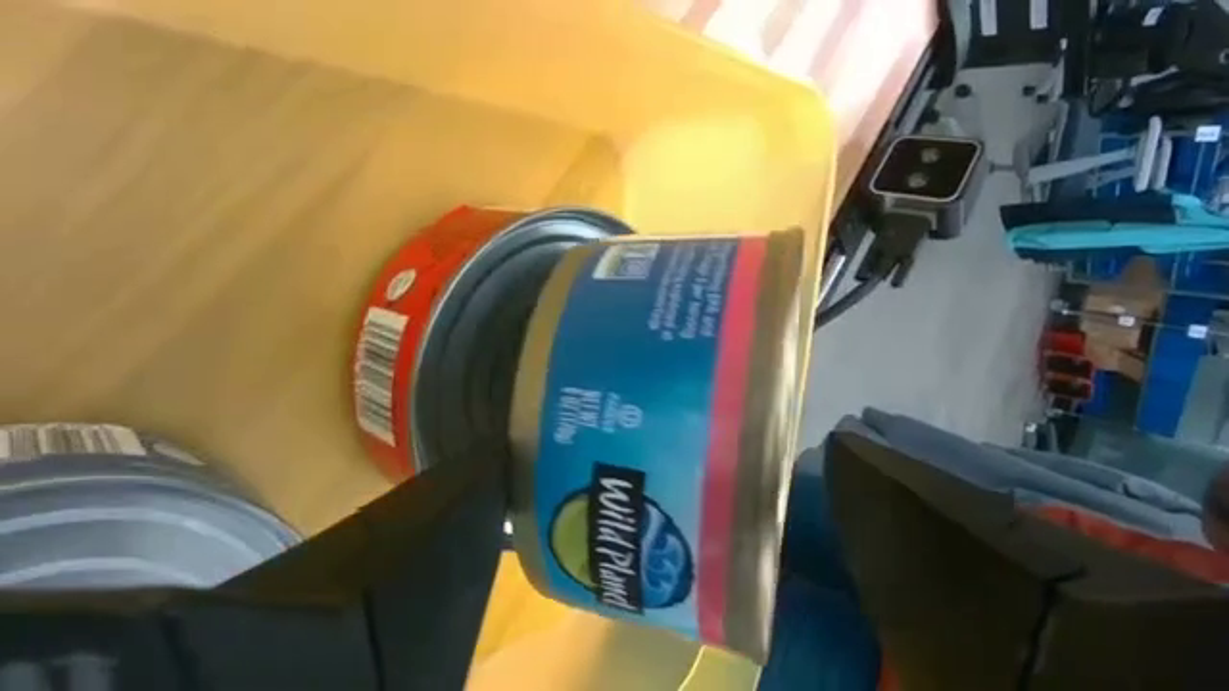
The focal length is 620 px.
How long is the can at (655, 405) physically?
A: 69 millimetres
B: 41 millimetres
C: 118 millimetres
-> A
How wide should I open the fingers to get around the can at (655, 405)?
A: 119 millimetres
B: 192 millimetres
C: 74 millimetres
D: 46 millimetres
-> D
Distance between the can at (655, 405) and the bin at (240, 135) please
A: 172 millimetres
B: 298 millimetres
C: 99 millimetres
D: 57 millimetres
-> C
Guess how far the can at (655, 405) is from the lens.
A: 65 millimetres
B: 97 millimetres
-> B
